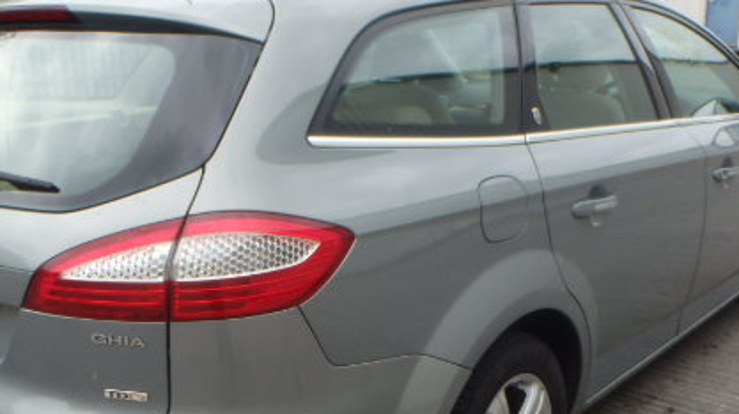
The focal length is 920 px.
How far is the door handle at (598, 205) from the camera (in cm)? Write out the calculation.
Edges: (571, 211), (619, 203)
Physical span: about 12.5 cm
Span in pixels = sqrt((619 - 571)^2 + (211 - 203)^2) = 49 px
Distance = focal length * physical span / span in pixels = 920 * 12.5 / 49 = 234.7 cm
